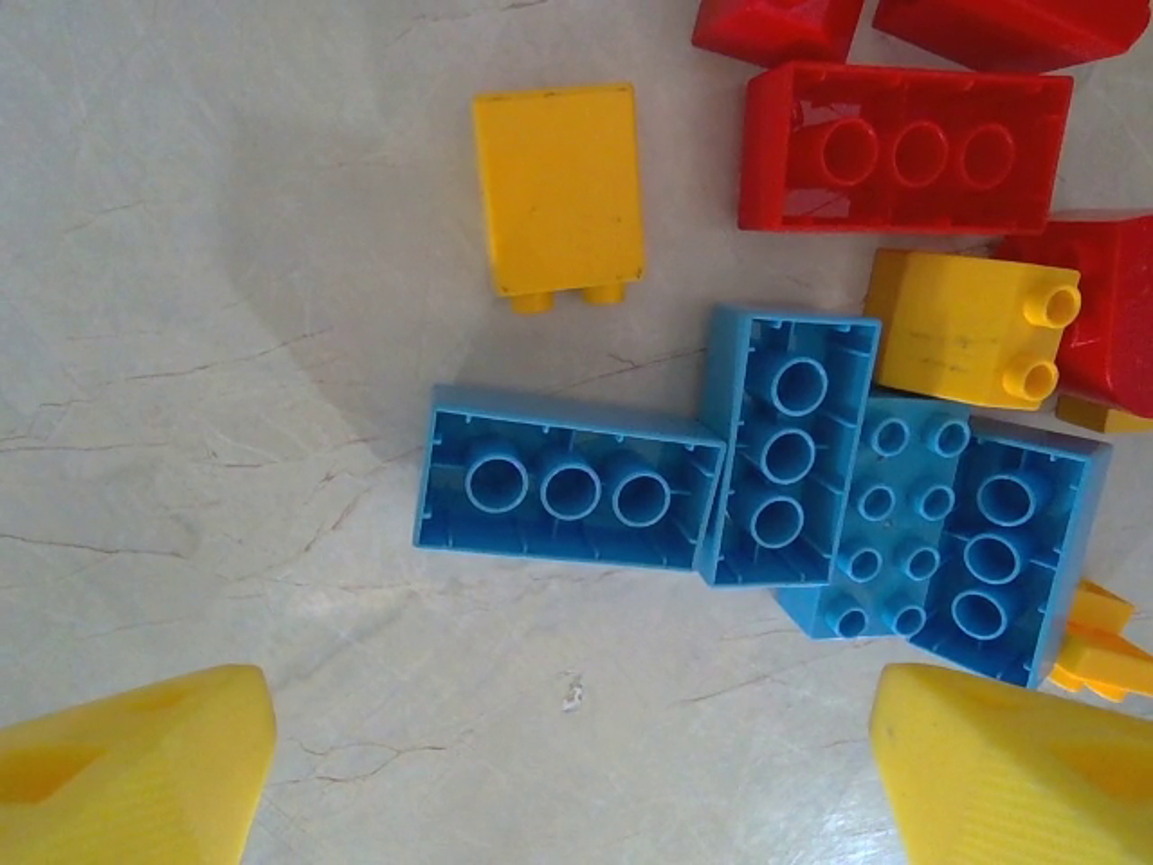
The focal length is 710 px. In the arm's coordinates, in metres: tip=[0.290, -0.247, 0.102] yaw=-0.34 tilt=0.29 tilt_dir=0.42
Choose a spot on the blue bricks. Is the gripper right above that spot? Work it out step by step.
Blue bricks: at (568, 487)
Spot straight below the gripper: (507, 529)
Error right in the picture ≈ 0.013 m
Error up in the picture ≈ 0.007 m
Picture right, in the arm's axes = (cos(yaw), sin(yaw)) = (cos(-0.34), sin(-0.34)) = (0.943, -0.333)
Picture up, in the arm's axes = (-sin(yaw), cos(yaw)) = (0.333, 0.943)
Move = error right · picture right + error up · picture up = 0.013 · (0.943, -0.333) + 0.007 · (0.333, 0.943) = (0.015, 0.002) m
New position = tip + move = (0.290, -0.247) + (0.015, 0.002) = (0.305, -0.245) m
Length of the move = √(0.015² + 0.002²) = 0.015 m
Lined up (within 0.02 m)? 0.015 < 0.02, so yes
